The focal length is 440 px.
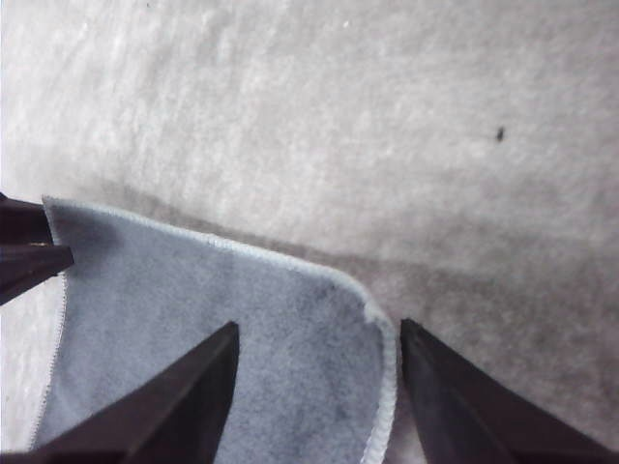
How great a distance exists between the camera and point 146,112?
271 millimetres

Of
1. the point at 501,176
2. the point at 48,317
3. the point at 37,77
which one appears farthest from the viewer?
the point at 37,77

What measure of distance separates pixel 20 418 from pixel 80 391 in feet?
0.38

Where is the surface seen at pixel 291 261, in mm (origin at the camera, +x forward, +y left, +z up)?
(167, 10, -12)

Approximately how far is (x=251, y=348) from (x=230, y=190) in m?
0.07

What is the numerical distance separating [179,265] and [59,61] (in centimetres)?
30.2

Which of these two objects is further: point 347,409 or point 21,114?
point 21,114

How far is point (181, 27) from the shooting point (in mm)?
259

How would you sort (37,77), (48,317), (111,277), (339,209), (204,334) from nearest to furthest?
(339,209) < (204,334) < (111,277) < (48,317) < (37,77)

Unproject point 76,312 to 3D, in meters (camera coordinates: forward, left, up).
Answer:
(0.280, 0.154, -0.052)

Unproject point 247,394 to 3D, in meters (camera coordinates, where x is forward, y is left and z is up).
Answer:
(0.169, 0.027, -0.063)

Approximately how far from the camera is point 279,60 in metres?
0.20

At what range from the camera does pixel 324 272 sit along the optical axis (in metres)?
0.15

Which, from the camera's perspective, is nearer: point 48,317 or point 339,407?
point 339,407

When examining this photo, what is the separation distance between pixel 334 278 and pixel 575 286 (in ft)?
0.24

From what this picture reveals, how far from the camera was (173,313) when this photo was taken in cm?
21.4

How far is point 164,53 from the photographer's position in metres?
0.27

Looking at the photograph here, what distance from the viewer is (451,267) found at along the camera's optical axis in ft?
0.42

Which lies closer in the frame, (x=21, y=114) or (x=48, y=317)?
(x=48, y=317)

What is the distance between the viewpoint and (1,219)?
0.24m

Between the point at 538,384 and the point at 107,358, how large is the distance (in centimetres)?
22.5

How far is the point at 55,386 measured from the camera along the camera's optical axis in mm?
285
